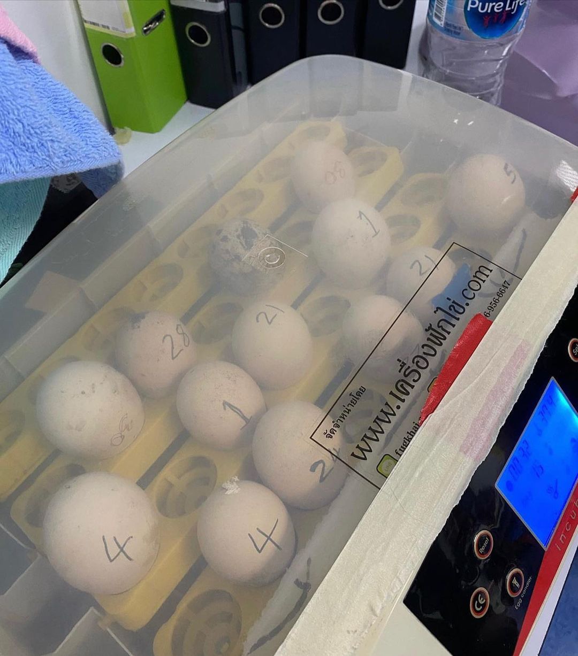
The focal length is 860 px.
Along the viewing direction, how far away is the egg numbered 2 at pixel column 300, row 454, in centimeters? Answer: 37.2 cm
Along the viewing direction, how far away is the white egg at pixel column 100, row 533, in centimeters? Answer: 35.3 cm
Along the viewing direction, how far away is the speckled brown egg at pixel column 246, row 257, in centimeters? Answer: 42.4 cm
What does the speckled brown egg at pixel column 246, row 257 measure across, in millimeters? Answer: 39 mm
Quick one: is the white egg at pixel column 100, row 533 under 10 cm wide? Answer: yes
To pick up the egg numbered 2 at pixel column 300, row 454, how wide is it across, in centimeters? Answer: 4.0 cm
